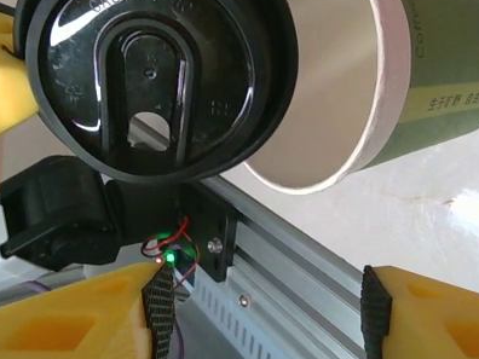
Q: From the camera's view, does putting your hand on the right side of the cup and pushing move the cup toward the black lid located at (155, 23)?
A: Yes.
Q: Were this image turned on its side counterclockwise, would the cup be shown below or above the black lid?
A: Above.
